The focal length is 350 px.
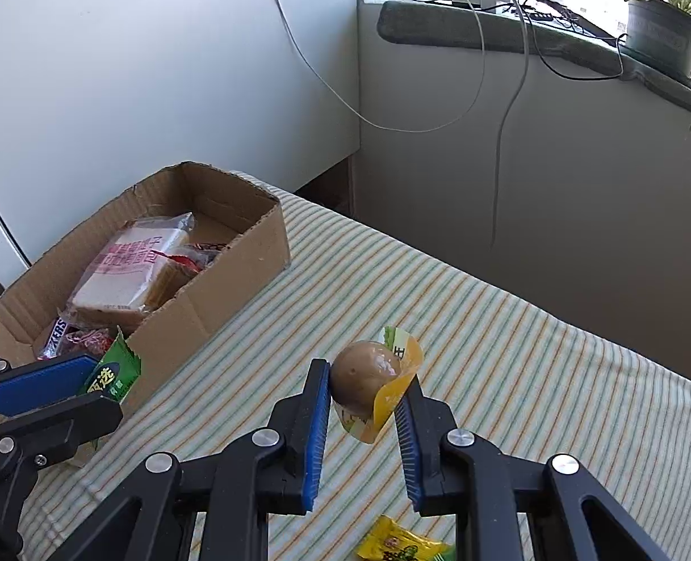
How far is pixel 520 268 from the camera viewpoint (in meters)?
0.604

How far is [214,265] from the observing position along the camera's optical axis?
21.5 centimetres

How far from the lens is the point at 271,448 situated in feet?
0.240

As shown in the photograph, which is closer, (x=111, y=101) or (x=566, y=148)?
(x=111, y=101)

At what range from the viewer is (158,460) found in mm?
64

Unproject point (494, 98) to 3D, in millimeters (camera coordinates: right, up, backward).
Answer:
(228, 282, -452)

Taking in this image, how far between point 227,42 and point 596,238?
2.039 feet

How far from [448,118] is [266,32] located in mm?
324

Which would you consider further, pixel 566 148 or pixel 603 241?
pixel 603 241

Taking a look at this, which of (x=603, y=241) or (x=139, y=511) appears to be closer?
(x=139, y=511)

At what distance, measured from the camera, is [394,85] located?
0.552 meters

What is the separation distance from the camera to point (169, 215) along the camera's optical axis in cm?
34.1

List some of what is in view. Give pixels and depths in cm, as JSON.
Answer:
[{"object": "orange wrapper", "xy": [392, 396], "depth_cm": 9.0}]

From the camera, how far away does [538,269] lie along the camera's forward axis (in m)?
0.578

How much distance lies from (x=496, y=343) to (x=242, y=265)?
190mm

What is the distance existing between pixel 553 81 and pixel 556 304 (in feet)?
1.345

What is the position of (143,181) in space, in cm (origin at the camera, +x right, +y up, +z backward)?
(-20.7, 10.1, -30.6)

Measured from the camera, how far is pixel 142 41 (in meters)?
0.267
